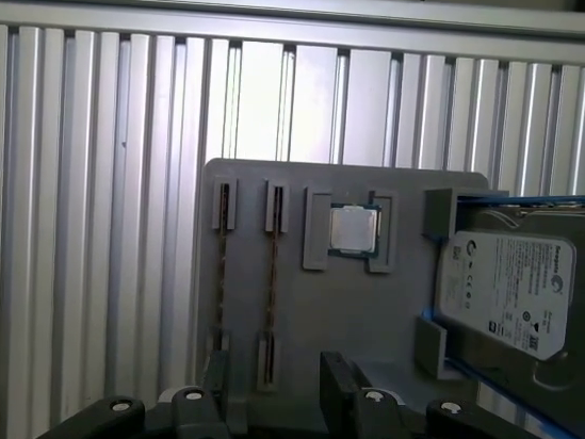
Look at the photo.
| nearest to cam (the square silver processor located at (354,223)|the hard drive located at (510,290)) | hard drive |
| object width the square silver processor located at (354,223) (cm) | 3 |
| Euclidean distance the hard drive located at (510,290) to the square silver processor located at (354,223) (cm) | 10 |
